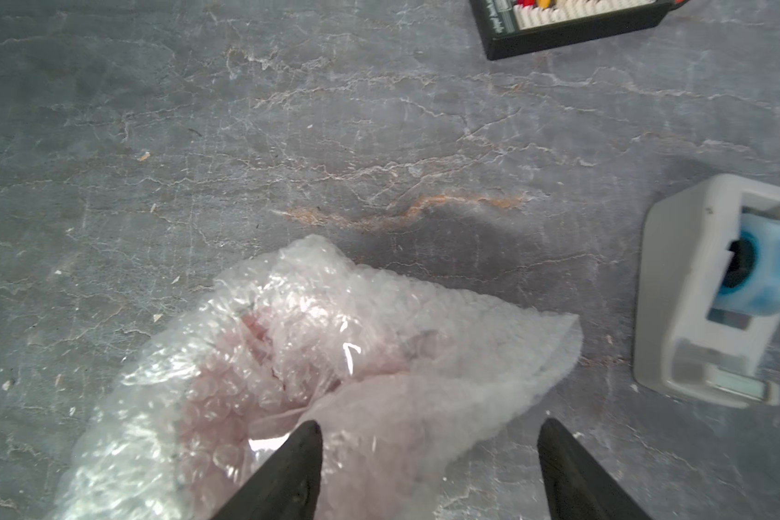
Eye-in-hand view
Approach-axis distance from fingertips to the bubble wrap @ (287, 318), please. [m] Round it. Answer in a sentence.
The approach depth from the fingertips to the bubble wrap is about 0.03 metres.

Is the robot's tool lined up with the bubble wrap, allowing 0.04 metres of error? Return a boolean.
False

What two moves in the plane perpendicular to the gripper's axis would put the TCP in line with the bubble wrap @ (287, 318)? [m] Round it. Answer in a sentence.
In the tool frame, pointing the fingers straight at the bubble wrap @ (287, 318) calls for a shift of 0.05 metres to the left and 0.02 metres up.

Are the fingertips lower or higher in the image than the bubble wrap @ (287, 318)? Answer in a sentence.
The fingertips are lower in the image.

